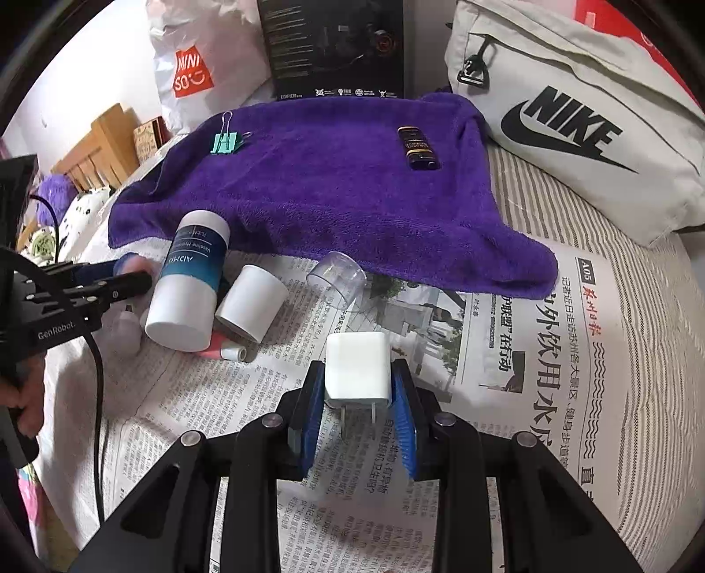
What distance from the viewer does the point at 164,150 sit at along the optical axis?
343 millimetres

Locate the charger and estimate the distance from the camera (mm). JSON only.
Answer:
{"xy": [357, 367], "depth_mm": 107}

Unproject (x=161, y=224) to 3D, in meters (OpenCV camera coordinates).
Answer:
(-0.163, -0.063, 0.175)

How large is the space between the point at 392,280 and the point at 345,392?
7.5 centimetres

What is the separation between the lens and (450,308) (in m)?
0.14

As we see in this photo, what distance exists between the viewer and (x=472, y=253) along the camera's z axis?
12.1 centimetres

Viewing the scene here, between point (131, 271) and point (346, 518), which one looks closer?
point (346, 518)

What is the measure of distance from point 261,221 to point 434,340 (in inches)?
4.59

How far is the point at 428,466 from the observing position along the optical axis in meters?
0.06

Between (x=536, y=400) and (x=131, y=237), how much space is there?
13.95 inches

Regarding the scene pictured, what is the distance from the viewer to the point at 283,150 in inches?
9.55

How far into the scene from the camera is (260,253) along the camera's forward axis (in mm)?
173

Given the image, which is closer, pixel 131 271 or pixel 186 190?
pixel 131 271

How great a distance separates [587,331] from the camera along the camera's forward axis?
0.393ft

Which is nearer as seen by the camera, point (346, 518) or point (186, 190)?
point (346, 518)

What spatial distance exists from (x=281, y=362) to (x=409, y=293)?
78mm

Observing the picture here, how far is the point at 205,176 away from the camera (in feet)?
0.78

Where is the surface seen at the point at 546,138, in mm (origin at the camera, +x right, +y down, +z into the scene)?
(179, -154, 178)
